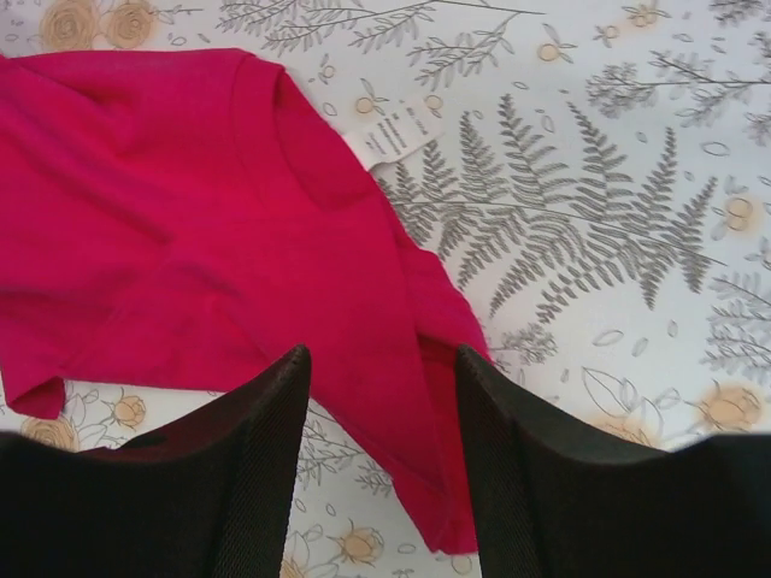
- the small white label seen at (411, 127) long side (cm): 4.1
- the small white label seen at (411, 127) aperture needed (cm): 2.3
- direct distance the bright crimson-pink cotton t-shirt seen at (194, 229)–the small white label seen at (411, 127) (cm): 11.0
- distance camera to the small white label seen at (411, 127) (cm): 22.5
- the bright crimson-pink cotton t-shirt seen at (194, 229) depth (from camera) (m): 0.205
